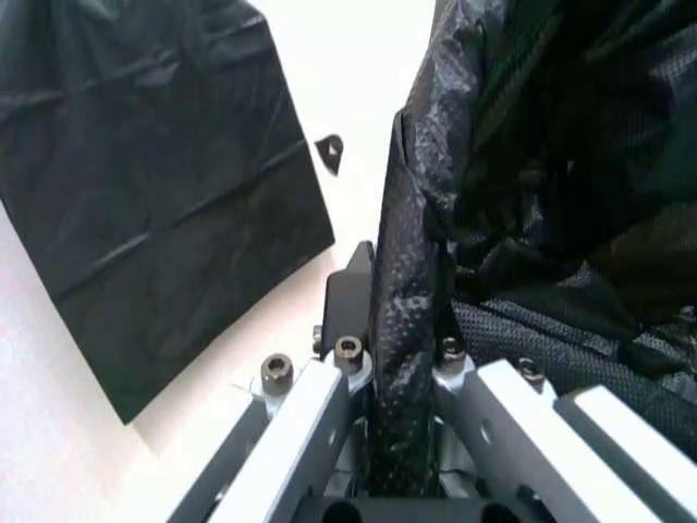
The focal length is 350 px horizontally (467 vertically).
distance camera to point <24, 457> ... 34 centimetres
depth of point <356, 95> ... 57 centimetres
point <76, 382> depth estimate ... 36 centimetres
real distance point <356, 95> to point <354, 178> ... 10 centimetres
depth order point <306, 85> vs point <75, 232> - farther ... point <306, 85>
